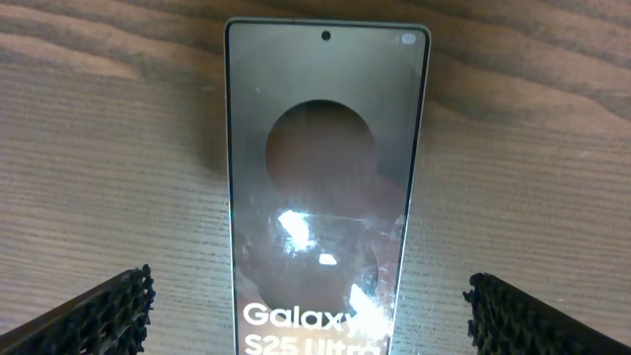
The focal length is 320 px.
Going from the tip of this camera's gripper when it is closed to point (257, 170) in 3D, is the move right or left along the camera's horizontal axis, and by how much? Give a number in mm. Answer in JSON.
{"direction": "left", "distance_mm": 24}

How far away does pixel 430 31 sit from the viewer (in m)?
0.125

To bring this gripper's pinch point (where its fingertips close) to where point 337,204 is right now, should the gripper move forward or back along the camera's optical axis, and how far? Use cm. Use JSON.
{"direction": "forward", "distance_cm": 4.0}

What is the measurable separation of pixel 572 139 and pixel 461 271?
75mm

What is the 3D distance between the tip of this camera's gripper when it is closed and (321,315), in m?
0.063

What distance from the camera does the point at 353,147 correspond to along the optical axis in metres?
0.129

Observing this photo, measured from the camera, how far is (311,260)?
5.62 inches

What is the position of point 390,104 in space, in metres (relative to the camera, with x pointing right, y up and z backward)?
(0.028, 0.029, -0.124)

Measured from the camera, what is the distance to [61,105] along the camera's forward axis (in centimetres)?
13.5

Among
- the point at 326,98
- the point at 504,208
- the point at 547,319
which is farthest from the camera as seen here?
the point at 504,208

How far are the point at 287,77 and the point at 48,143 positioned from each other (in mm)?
110

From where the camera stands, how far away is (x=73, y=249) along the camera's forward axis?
0.153 meters

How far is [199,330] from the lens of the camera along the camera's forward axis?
0.541ft

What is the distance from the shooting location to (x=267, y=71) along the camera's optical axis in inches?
4.79

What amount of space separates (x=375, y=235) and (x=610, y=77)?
11.5 centimetres

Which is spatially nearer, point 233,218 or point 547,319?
point 547,319

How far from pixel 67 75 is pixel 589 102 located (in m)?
0.217

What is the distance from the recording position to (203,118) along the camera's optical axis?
0.136 m

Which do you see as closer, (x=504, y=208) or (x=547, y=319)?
(x=547, y=319)

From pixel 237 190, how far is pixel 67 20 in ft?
0.310

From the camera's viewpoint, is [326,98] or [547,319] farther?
[326,98]

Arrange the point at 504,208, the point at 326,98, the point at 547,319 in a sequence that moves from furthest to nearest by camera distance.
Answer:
the point at 504,208, the point at 326,98, the point at 547,319

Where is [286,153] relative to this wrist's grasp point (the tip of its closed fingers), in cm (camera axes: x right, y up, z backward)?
(-1.2, 4.4, -3.5)

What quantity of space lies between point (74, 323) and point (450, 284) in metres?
0.148

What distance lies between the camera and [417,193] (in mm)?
144

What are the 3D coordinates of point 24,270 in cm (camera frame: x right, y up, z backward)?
(-14.5, -4.6, -15.6)

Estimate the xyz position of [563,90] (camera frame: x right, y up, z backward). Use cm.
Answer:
(10.1, 3.6, -13.0)
